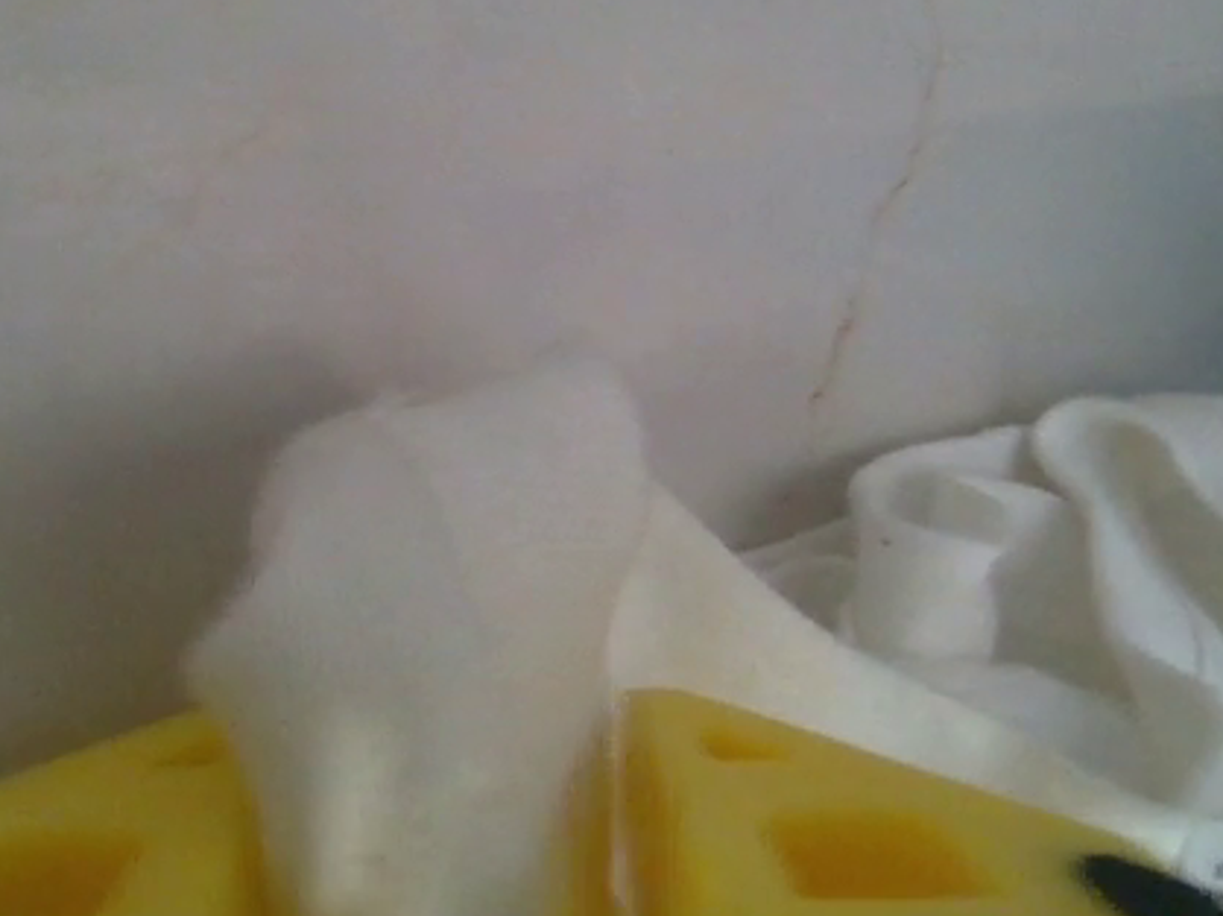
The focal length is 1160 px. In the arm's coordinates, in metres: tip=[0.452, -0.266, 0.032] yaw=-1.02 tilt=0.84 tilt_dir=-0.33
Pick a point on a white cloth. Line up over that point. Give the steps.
White cloth: pixel (1092, 616)
Where the gripper would land: (459, 748)
Gap right in the picture ~ 0.092 m
Gap up in the picture ~ 0.000 m
Picture right, in the arm's axes = (cos(yaw), sin(yaw)) = (cos(-1.02), sin(-1.02)) = (0.523, -0.852)
Picture up, in the arm's axes = (-sin(yaw), cos(yaw)) = (0.852, 0.523)
Move = gap right * picture right + gap up * picture up = 0.092 * (0.523, -0.852) + 0.000 * (0.852, 0.523) = (0.048, -0.078) m
Goal = tip + move = (0.452, -0.266) + (0.048, -0.078) = (0.500, -0.344) m
Distance to move = sqrt(0.048**2 + (-0.078)**2) = 0.092 m
Already lined up (within 0.02 m)? 0.092 >= 0.02, so no
